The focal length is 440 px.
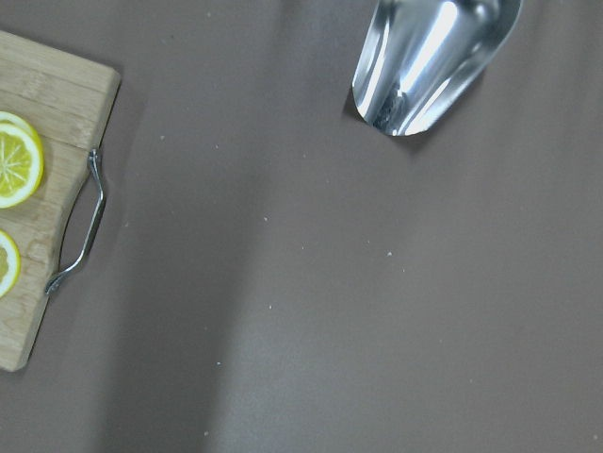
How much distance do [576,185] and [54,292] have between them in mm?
426

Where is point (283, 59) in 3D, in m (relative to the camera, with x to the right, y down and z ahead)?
(-0.016, -0.132, 0.348)

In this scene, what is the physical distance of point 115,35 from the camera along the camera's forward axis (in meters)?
0.344

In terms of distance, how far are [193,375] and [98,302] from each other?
0.311 feet

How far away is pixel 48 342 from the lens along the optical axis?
34.4 centimetres

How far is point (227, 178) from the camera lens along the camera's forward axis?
1.139 ft

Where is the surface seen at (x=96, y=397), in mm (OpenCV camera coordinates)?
(-163, 137, 345)

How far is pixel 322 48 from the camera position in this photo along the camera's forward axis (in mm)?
349

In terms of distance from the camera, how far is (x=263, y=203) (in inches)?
13.70

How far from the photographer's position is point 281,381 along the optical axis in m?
0.349

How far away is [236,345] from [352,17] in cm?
27.9

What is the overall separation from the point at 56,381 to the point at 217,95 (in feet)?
0.853

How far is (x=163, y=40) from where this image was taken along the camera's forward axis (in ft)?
1.132

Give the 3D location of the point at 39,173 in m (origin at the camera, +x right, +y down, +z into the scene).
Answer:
(-0.189, -0.037, 0.312)

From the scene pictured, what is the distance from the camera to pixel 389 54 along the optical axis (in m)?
0.328

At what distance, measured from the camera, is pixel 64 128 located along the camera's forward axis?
326 mm

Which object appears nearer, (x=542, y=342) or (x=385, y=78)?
(x=385, y=78)

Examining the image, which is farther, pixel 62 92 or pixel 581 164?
pixel 581 164

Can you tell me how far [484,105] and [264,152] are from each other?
7.16 inches

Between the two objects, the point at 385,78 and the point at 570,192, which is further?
the point at 570,192

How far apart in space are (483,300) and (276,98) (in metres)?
0.233
